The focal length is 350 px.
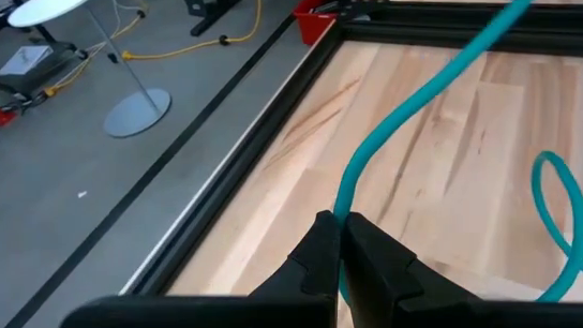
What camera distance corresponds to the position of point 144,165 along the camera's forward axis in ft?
5.671

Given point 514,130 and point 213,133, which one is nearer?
point 514,130

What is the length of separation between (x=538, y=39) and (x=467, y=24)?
8.3cm

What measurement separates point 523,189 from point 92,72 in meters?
2.915

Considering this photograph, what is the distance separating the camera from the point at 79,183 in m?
1.770

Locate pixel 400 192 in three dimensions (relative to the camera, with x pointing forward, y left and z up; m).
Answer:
(0.308, -0.098, -0.026)

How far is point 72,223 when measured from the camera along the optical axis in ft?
5.227

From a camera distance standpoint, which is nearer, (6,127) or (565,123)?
(565,123)

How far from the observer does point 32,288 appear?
1398 mm

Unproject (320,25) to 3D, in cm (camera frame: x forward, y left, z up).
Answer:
(195.9, -16.7, 78.0)

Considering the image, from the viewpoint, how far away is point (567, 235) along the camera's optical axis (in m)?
0.247

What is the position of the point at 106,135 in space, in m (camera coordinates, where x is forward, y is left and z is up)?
(1.996, 1.050, 0.161)

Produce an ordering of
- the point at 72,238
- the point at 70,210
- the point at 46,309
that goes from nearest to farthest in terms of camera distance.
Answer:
the point at 46,309 < the point at 72,238 < the point at 70,210

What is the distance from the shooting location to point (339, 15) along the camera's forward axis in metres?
0.497

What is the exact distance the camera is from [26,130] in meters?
2.270

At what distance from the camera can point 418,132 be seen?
1.143 ft

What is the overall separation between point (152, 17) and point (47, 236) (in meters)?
2.125

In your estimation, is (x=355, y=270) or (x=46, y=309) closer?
(x=355, y=270)

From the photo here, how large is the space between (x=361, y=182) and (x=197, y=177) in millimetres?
1349

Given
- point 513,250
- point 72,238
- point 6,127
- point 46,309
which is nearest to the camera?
point 513,250

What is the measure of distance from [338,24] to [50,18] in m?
1.472

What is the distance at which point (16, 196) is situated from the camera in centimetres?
183.5

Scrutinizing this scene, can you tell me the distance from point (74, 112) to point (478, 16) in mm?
2466
